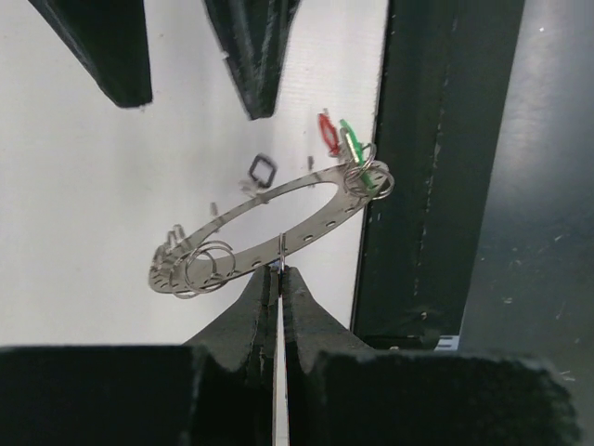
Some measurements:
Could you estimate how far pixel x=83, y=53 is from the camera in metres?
0.126
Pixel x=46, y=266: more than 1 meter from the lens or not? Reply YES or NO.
NO
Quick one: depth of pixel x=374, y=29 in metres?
0.394
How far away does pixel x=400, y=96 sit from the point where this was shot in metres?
0.412
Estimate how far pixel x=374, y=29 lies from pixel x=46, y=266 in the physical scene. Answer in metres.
0.421
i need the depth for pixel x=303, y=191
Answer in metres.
0.429
